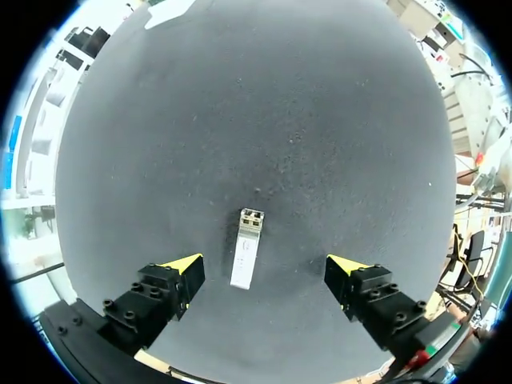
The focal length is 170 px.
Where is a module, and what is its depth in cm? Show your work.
Location: (246, 247)
Edge pixels: (235, 246), (257, 250)
Span in the image = √((257 - 235)² + (250 - 246)²) = 22 px
Real span ≈ 1.3 cm
Distance = focal length · real span / span in the image = 170 · 1.3 / 22 = 10.0 cm
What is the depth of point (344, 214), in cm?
10.3
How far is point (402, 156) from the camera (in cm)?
10.0
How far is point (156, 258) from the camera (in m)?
0.110
